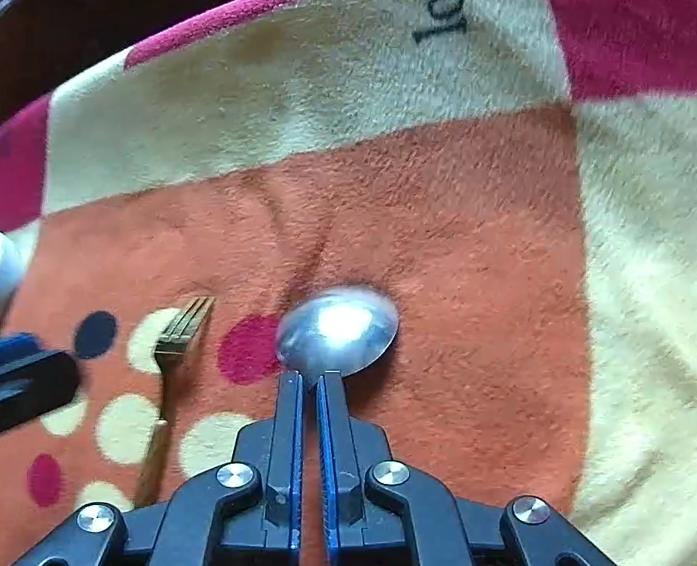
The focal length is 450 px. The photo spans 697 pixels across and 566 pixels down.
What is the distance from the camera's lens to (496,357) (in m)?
0.131

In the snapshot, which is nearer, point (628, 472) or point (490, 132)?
point (628, 472)

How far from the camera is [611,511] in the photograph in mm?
96

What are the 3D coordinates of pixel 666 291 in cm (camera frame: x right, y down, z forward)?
(10.2, 0.3, 11.7)

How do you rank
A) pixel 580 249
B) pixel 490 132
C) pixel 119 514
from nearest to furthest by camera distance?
1. pixel 119 514
2. pixel 580 249
3. pixel 490 132

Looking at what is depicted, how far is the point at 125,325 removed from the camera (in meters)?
0.195

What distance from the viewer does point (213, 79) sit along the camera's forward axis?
21.3 centimetres

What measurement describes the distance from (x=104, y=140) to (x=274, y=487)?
25.8 cm

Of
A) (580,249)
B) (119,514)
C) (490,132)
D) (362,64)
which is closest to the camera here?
(119,514)

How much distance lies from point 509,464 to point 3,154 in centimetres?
43.4

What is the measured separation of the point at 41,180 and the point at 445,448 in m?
0.330

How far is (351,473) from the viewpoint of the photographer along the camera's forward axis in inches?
3.23

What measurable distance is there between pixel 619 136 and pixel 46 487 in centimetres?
29.0

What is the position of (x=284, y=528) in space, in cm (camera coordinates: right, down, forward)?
(-1.0, 4.4, 7.1)

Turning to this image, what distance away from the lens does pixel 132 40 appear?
0.943m

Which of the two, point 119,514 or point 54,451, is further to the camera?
point 54,451

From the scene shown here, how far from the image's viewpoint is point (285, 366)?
0.150 meters

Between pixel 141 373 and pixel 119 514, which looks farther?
pixel 141 373

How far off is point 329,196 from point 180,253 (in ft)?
0.258

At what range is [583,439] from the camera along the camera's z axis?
4.30 inches

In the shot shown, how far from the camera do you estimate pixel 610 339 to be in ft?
0.392

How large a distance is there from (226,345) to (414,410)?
7.8 cm

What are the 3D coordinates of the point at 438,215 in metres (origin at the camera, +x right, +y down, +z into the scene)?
(0.033, -0.024, 0.159)
